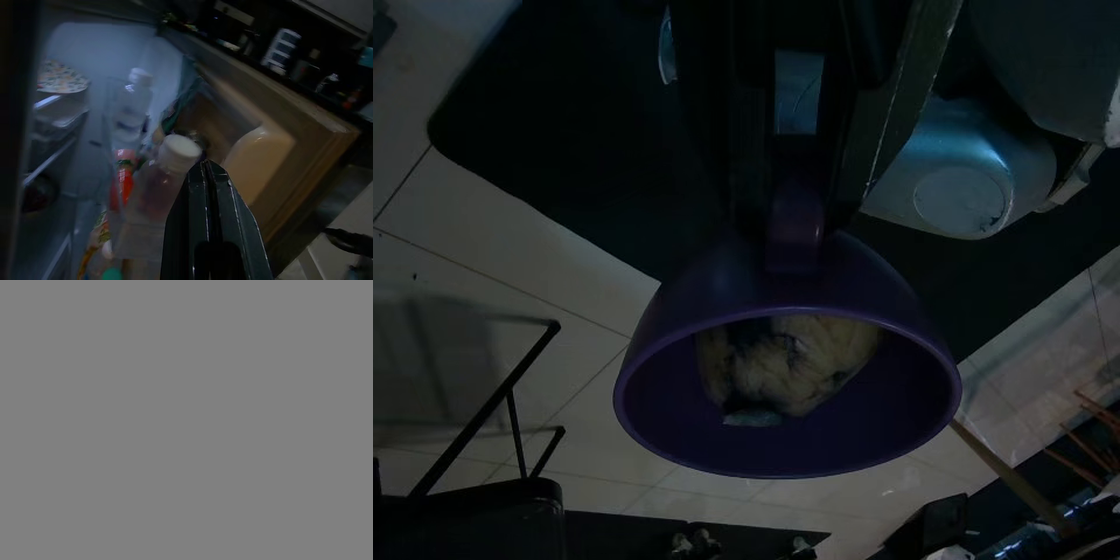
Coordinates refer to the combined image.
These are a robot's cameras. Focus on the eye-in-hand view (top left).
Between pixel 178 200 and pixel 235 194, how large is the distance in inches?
0.79

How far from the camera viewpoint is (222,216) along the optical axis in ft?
0.233

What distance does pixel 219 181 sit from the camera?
0.083 metres

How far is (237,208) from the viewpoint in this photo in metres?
0.074

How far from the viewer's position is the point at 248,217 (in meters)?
0.073

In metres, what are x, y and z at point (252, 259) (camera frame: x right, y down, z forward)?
(0.018, 0.033, 0.063)

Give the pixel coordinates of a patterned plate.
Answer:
(61, 78)

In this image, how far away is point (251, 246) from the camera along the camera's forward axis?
0.217 ft

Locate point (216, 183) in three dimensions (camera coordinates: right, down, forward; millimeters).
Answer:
(10, 15, 82)

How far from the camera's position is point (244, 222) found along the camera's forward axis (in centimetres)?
7.1

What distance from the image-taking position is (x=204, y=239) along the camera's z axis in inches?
2.62

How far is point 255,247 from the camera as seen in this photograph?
66 mm
